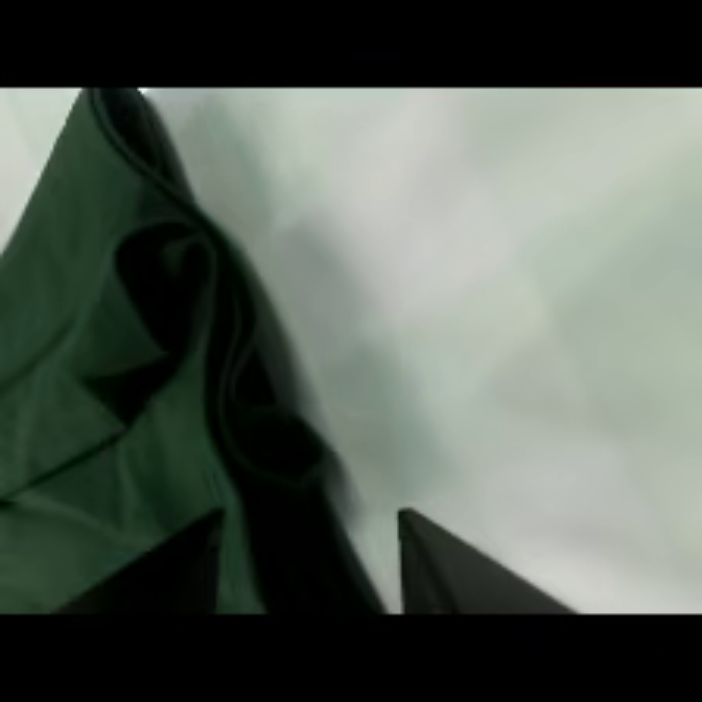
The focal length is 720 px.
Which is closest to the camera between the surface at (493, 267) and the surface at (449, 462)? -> the surface at (493, 267)
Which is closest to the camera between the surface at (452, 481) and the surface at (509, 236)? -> the surface at (509, 236)
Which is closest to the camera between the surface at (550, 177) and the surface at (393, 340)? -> the surface at (550, 177)
